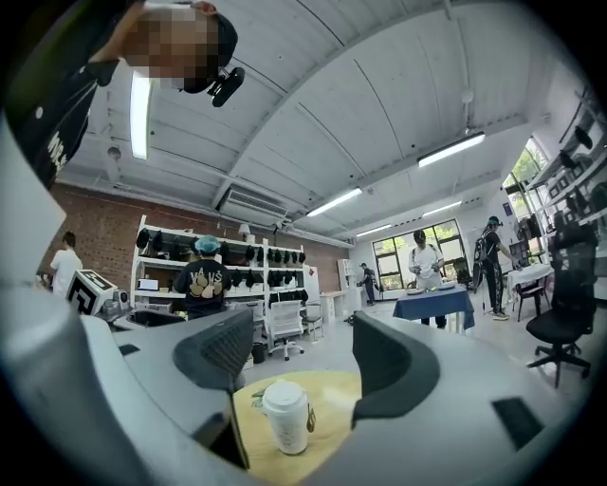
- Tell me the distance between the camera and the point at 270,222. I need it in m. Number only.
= 3.41
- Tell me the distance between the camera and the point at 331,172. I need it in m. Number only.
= 2.41
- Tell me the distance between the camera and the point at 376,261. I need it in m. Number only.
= 5.40
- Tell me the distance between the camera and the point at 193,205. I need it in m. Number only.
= 2.36
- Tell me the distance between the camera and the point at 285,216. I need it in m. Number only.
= 3.84
